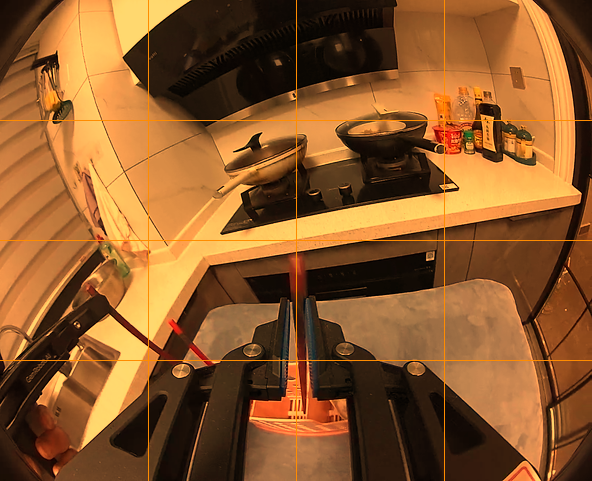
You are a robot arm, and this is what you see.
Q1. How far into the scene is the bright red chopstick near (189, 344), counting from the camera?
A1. ~0.234 m

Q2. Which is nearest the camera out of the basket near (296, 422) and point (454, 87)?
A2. the basket near (296, 422)

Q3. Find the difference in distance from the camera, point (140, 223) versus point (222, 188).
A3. ~0.125 m

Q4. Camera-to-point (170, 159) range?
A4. ~0.731 m

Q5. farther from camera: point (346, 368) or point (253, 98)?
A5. point (253, 98)

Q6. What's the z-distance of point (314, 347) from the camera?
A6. ~0.078 m

